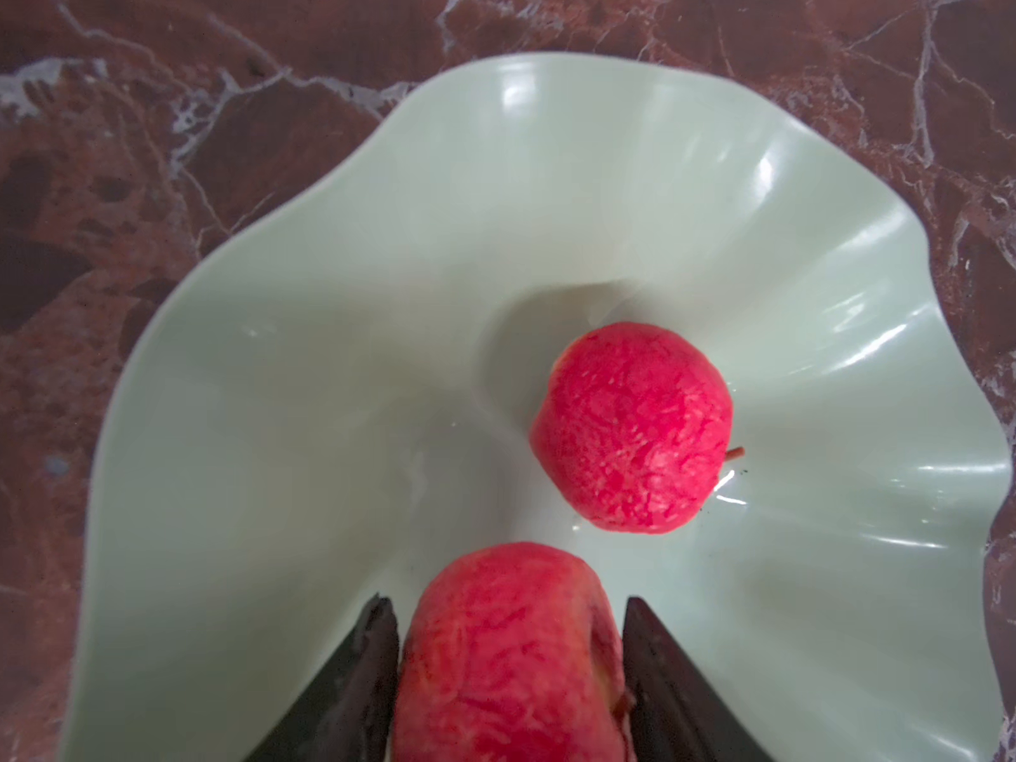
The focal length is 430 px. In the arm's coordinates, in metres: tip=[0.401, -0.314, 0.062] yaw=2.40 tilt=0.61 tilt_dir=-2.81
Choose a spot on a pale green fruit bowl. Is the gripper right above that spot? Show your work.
Pale green fruit bowl: at (564, 194)
Where the gripper would land: (505, 626)
Gap right in the image ~ 0.015 m
Gap up in the image ~ 0.093 m
Image right, in the arm's axes = (cos(yaw), sin(yaw)) = (cos(2.40), sin(2.40)) = (-0.737, 0.675)
Image up, in the arm's axes = (-sin(yaw), cos(yaw)) = (-0.675, -0.737)
Move = gap right * image right + gap up * image up = 0.015 * (-0.737, 0.675) + 0.093 * (-0.675, -0.737) = (-0.074, -0.058) m
Target = tip + move = (0.401, -0.314) + (-0.074, -0.058) = (0.327, -0.372) m
Distance to move = sqrt((-0.074)**2 + (-0.058)**2) = 0.094 m
Lined up (within 0.02 m)? 0.094 >= 0.02, so no
